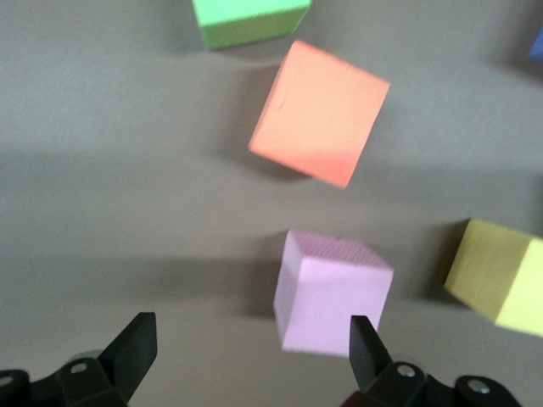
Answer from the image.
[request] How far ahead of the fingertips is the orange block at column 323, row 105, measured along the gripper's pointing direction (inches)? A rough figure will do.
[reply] I'd say 1 inch.
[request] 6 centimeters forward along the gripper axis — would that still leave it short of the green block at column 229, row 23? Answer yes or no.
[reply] No
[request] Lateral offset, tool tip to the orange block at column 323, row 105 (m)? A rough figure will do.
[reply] Close to 0.04 meters to the right.
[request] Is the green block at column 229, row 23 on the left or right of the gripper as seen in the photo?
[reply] Left, no doubt.
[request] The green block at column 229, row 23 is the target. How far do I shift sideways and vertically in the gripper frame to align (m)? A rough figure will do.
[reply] Go 0.01 meters to the left and 0.16 meters up.
